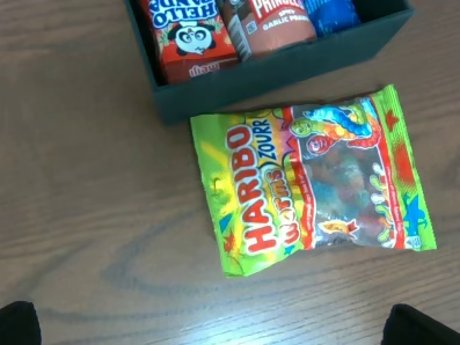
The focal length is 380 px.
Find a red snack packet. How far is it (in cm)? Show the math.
Pixel: (196, 50)
Edges: (154, 33), (218, 12)
Span in the image = sqrt((218 - 154)**2 + (33 - 12)**2) = 67 px
True span ~ 5.4 cm
Distance = focal length * true span / span in the image = 380 * 5.4 / 67 = 30.6 cm
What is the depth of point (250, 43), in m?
0.289
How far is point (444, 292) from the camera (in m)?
0.321
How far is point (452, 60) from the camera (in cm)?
34.6
